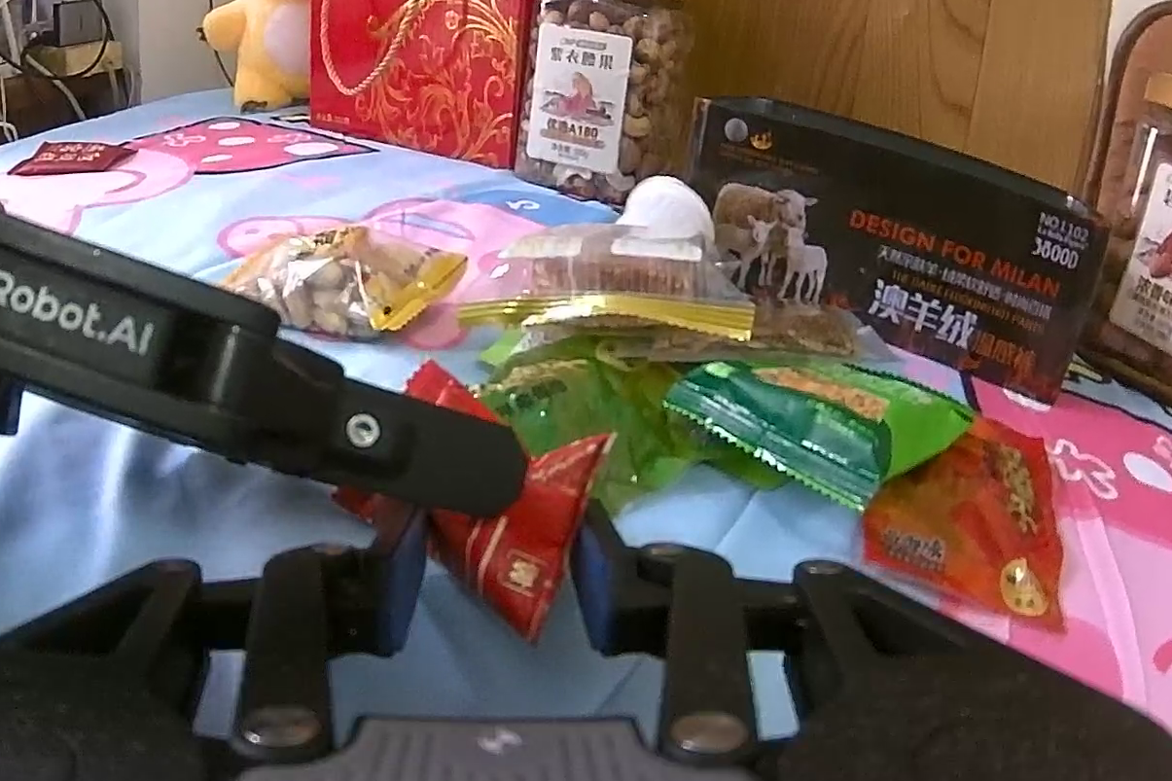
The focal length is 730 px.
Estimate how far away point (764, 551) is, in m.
0.168
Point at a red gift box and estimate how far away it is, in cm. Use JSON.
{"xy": [437, 15], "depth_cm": 46.6}
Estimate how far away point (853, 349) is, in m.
0.218
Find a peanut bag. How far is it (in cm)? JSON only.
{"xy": [336, 284], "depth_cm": 25.0}
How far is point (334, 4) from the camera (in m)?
0.513
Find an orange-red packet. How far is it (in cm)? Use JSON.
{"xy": [969, 530], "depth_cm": 16.4}
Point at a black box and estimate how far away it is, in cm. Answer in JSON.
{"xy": [902, 244], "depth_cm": 27.0}
